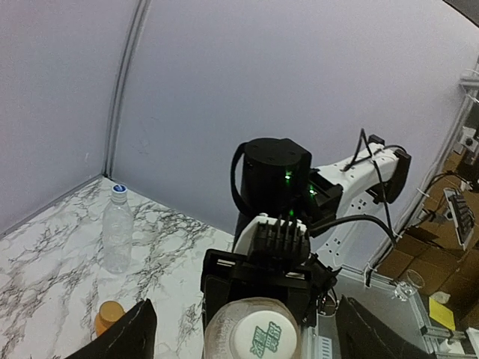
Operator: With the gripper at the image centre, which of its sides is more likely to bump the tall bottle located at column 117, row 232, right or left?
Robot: Left.
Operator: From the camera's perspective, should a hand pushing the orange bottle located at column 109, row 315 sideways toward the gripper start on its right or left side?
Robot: Left.
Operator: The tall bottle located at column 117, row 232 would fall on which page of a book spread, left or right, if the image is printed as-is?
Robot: Left.
